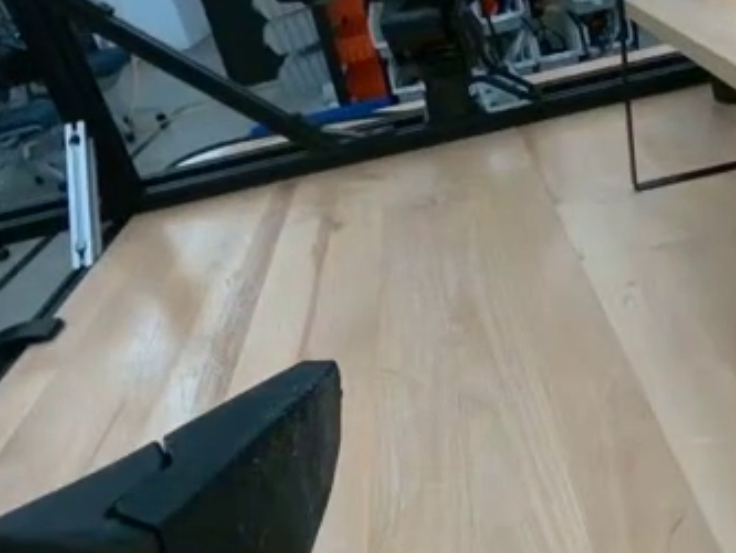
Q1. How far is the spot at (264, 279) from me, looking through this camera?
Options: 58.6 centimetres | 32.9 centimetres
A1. 58.6 centimetres

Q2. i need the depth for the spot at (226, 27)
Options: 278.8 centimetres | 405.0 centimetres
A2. 405.0 centimetres

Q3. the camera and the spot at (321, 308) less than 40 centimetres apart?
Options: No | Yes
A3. No

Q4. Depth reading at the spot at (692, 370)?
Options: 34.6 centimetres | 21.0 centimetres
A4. 34.6 centimetres

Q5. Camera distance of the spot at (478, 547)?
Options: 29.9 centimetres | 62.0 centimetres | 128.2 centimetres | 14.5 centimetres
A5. 29.9 centimetres

